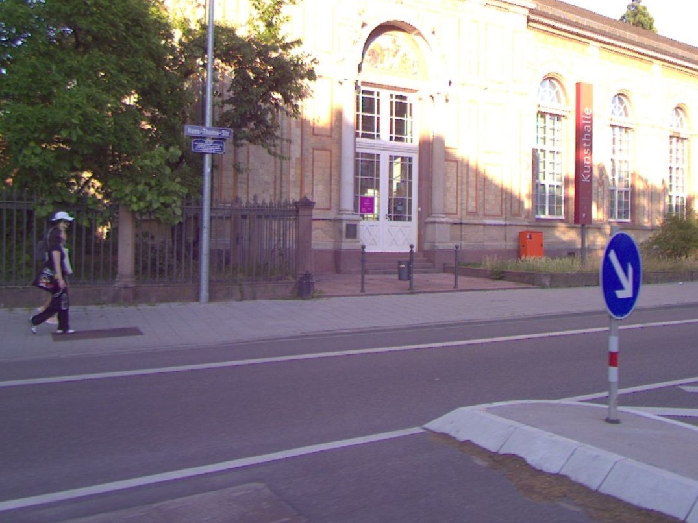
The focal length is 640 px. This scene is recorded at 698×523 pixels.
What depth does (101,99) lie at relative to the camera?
36.5 feet

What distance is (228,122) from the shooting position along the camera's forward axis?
15.0 metres

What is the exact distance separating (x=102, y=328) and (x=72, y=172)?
3855mm

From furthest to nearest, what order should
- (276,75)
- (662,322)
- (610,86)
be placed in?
(610,86) → (276,75) → (662,322)

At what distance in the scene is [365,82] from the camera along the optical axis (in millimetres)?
20695

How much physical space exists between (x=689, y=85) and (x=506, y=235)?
54.0ft

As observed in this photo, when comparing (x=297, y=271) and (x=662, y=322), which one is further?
(x=297, y=271)

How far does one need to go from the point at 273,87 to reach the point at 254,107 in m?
0.78

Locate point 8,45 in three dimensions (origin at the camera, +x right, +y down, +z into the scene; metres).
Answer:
(-5.73, -3.48, 10.48)

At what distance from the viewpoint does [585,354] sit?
814cm

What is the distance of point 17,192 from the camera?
11702 mm

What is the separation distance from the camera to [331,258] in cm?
1953

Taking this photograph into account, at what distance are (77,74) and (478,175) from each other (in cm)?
1518

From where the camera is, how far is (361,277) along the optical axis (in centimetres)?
1697

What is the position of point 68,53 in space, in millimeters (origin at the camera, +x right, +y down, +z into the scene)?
(-4911, -3493, 10937)

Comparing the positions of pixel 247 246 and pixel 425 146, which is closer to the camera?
pixel 247 246

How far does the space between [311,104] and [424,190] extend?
193 inches

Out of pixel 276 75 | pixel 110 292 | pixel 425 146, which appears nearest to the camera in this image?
pixel 110 292

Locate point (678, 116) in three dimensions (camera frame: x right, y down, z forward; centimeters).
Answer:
(1684, -716, 3248)

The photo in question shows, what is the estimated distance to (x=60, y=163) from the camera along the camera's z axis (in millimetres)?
10948

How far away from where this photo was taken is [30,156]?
10.4 meters

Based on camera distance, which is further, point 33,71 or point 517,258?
point 517,258

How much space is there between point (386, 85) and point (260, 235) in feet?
26.3
